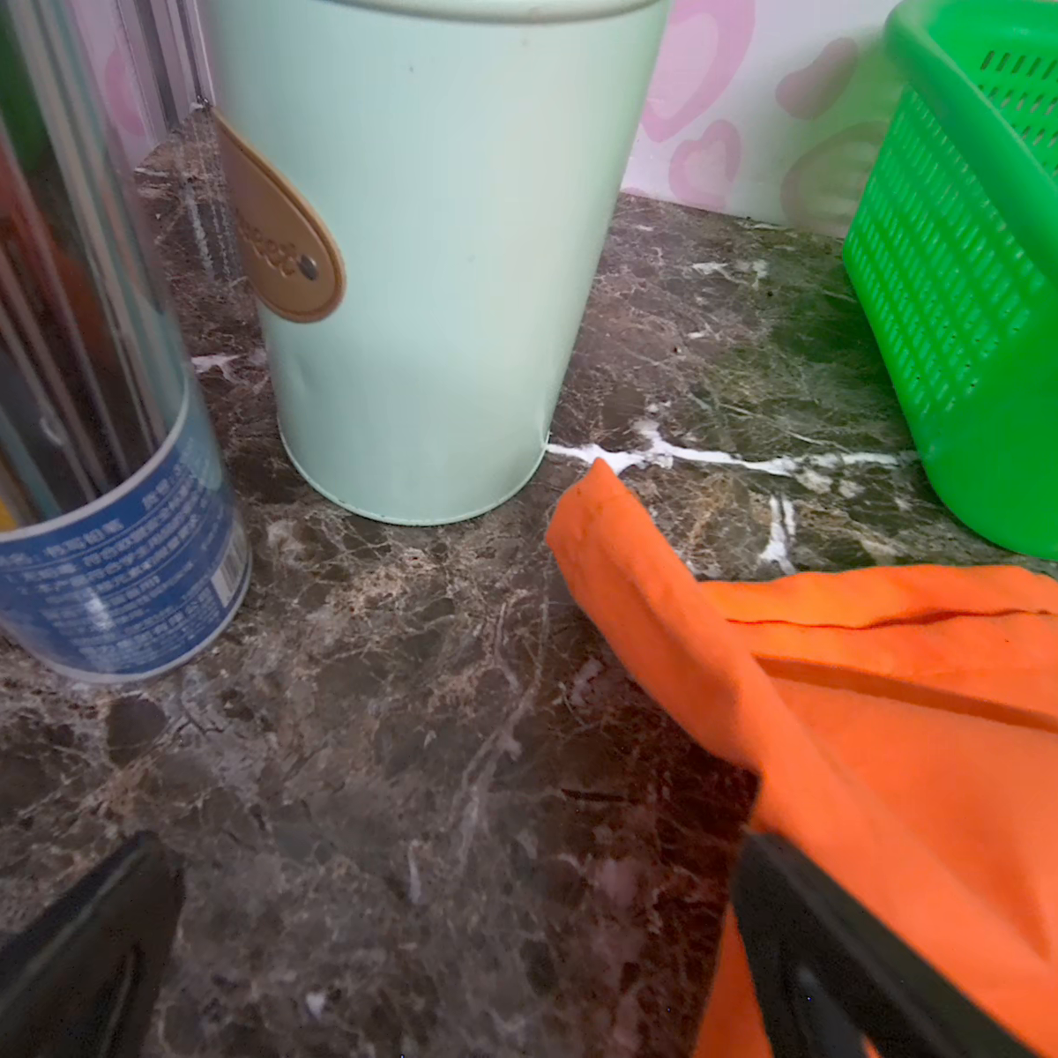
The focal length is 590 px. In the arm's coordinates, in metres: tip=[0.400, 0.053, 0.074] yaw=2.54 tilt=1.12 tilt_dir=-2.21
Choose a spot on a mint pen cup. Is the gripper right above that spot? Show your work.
Mint pen cup: pixel (426, 130)
Going straight down, the gripper lands at: (441, 912)
Offset right in the image ≈ -0.011 m
Offset up in the image ≈ 0.101 m
Image right, in the arm's axes = (cos(yaw), sin(yaw)) = (cos(2.54), sin(2.54)) = (-0.824, 0.566)
Image up, in the arm's axes = (-sin(yaw), cos(yaw)) = (-0.566, -0.824)
Move = offset right × image right + offset up × image up = -0.011 × (-0.824, 0.566) + 0.101 × (-0.566, -0.824) = (-0.048, -0.089) m
Goal = tip + move = (0.400, 0.053) + (-0.048, -0.089) = (0.352, -0.036) m
Length of the move = √((-0.048)² + (-0.089)²) = 0.101 m
Lined up (within 0.02 m)? 0.101 ≥ 0.02, so no
